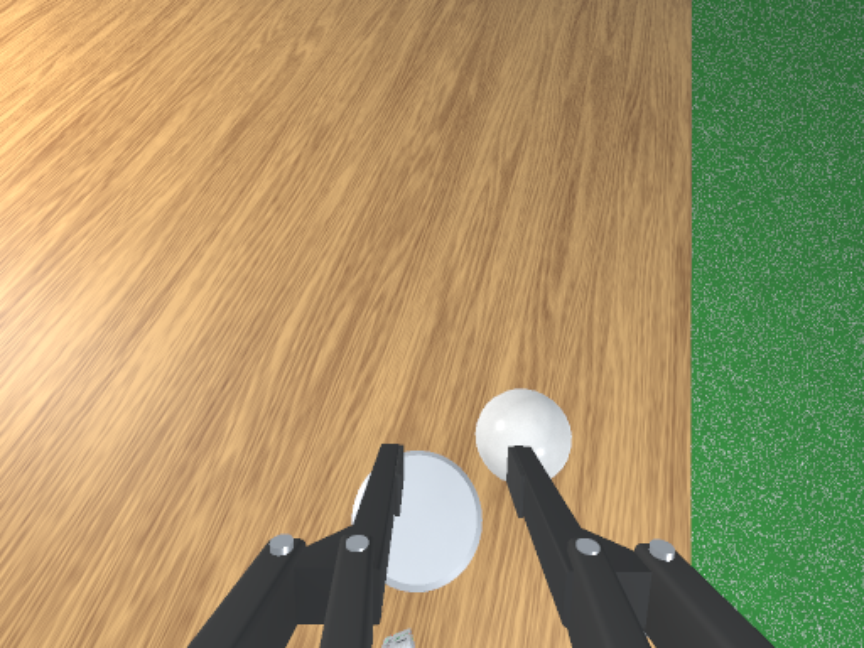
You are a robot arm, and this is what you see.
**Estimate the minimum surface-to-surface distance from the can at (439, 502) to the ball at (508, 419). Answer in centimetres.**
1.5

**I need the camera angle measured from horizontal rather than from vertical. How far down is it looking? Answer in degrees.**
61

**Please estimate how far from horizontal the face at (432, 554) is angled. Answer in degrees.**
0

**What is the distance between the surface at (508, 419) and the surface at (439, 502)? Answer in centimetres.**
7.1

